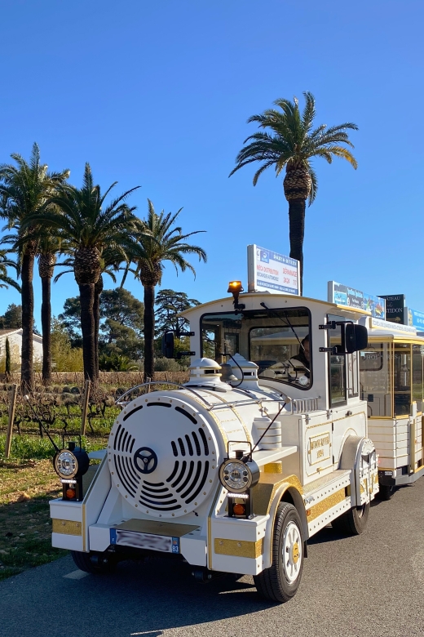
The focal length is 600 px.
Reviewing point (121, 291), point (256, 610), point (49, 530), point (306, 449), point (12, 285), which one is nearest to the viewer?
point (256, 610)

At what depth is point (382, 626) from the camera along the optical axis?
4203 mm

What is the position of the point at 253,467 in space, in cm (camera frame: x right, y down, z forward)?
(29, 104, 420)

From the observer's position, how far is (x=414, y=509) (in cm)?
786

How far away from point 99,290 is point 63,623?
26411 mm

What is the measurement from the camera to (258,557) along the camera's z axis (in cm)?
411

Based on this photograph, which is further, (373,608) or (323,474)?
(323,474)

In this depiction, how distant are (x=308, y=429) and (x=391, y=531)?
232cm

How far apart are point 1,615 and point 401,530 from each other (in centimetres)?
438

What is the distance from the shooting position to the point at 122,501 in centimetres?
502

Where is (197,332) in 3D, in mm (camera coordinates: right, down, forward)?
(-159, 159, 6723)

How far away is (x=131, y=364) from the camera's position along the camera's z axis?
45438 millimetres

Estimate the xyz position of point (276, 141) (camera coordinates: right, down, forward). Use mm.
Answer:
(2210, -6019, 20547)

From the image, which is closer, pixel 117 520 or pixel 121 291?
pixel 117 520

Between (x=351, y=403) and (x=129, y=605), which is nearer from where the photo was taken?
(x=129, y=605)

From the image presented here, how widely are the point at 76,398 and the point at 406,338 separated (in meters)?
15.1

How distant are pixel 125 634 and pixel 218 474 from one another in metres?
1.22

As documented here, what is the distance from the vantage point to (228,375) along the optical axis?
6016 mm

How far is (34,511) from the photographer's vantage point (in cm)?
753

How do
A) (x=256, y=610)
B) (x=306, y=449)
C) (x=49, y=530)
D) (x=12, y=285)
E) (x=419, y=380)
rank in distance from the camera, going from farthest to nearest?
(x=12, y=285) → (x=419, y=380) → (x=49, y=530) → (x=306, y=449) → (x=256, y=610)

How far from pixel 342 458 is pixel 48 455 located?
6.83 meters

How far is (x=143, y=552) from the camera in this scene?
4.56 m

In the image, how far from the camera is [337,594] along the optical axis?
4797mm
